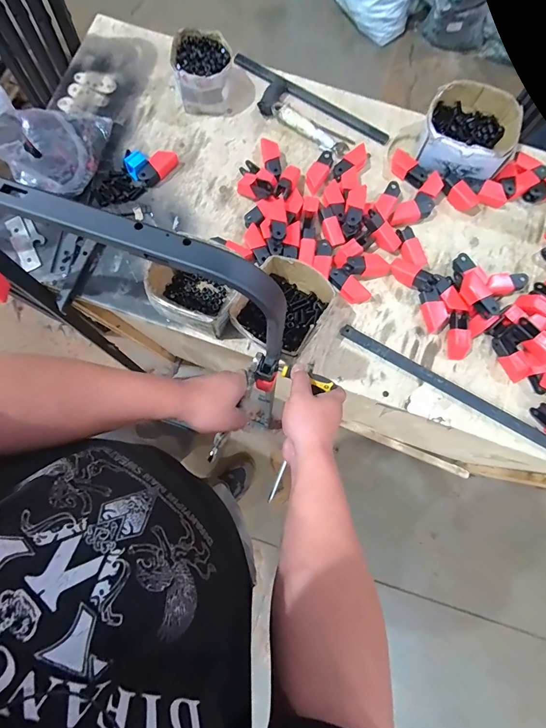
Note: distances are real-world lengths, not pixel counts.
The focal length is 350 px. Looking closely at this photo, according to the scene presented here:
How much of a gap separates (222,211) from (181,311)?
260 millimetres

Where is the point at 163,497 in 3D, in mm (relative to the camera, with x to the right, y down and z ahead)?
(-104, 126, 332)

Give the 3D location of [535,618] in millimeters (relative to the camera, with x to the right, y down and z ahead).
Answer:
(1056, 1023, 1416)

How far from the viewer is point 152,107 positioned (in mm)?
755

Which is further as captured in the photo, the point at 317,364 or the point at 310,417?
the point at 317,364

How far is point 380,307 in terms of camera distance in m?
0.678

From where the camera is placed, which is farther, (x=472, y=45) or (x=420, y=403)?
(x=472, y=45)

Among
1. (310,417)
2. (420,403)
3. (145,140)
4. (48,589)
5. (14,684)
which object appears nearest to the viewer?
(14,684)

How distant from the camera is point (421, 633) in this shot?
4.749ft

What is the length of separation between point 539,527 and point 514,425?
1.038 meters

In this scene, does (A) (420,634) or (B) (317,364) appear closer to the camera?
(B) (317,364)

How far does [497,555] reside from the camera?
1.388 meters

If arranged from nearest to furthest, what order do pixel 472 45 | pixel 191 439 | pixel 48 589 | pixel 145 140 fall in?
pixel 48 589, pixel 145 140, pixel 191 439, pixel 472 45

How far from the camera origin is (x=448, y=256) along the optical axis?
70.4 cm

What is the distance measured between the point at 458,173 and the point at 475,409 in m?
0.469

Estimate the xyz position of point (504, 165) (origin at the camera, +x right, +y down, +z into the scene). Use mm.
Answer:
(452, -389, 687)

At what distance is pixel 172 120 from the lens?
0.750 m

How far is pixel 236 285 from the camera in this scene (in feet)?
1.146

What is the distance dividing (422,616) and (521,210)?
156.8cm

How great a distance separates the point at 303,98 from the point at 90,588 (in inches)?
36.12

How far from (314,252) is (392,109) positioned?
0.403 m

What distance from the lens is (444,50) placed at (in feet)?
6.593

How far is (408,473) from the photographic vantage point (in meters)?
1.388
